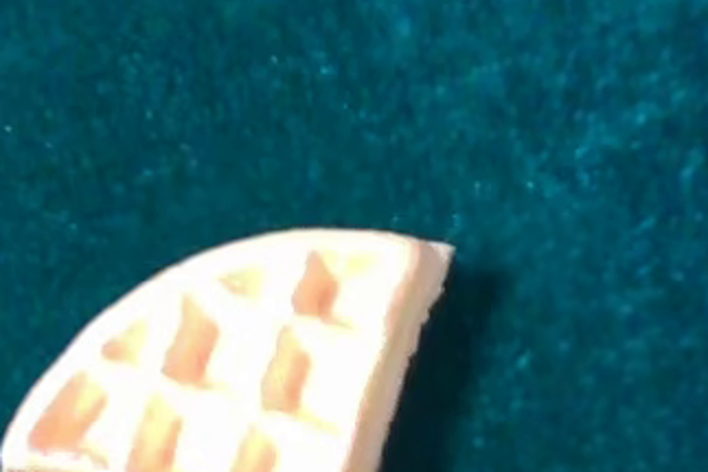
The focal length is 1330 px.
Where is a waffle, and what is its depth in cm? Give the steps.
Pixel: (226, 402)
Endpoints: (91, 324), (392, 419)
Size in the image = √((392 - 91)² + (419 - 324)²) = 316 px
Real size ≈ 7.1 cm
Depth = focal length · real size / size in the image = 1330 · 7.1 / 316 = 29.9 cm
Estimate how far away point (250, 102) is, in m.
0.345
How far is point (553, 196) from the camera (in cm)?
34.2
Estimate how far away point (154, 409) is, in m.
0.299
